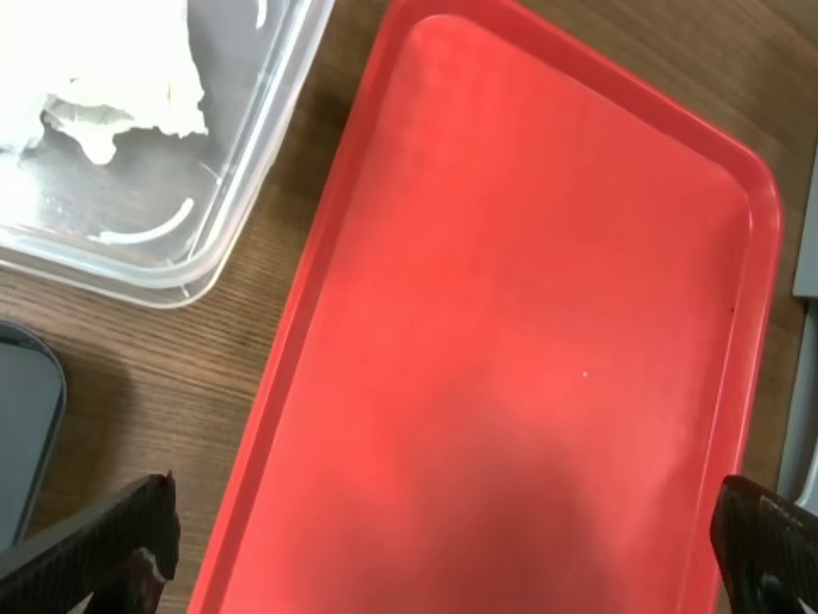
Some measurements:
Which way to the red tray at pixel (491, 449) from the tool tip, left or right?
For the red tray, it's right.

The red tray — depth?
Depth: 0.297m.

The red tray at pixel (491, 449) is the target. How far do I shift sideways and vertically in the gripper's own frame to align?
You'd move 0.023m right and 0.127m down.

